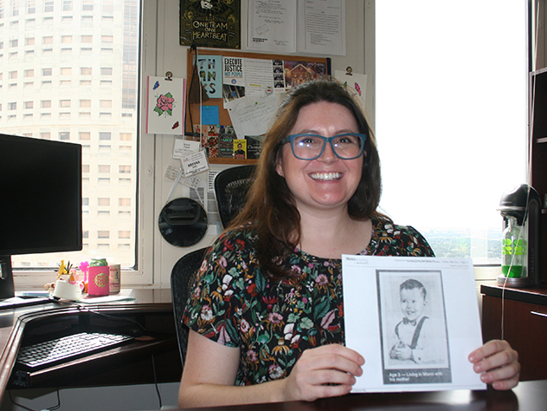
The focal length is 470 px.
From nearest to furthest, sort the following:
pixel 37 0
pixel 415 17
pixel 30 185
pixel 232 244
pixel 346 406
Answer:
pixel 346 406, pixel 232 244, pixel 30 185, pixel 37 0, pixel 415 17

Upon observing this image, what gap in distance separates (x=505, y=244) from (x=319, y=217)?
136cm

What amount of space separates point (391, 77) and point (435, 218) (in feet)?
2.48

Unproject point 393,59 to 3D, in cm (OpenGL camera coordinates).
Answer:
(61, 75, -242)

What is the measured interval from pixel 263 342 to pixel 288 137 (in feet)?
1.57

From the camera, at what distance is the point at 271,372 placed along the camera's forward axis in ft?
3.19

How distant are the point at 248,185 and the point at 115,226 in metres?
0.97

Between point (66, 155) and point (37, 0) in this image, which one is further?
point (37, 0)

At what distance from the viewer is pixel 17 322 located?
4.05 feet

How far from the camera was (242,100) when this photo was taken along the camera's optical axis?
216 cm

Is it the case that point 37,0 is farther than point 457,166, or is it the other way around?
point 457,166

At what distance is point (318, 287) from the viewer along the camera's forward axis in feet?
3.41

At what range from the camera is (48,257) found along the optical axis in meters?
2.02

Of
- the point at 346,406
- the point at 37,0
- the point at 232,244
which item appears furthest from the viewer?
the point at 37,0

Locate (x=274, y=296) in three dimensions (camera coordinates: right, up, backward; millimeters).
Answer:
(3, -198, -1021)

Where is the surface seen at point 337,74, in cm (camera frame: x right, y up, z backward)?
(31, 64, -229)

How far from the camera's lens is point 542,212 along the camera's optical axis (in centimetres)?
223

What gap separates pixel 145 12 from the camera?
2087 mm

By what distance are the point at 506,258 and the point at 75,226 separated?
1.85 m

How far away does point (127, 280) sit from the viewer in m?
2.06

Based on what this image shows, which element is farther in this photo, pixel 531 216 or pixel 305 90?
pixel 531 216

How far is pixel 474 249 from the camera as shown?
249 centimetres

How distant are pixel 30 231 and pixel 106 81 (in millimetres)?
810
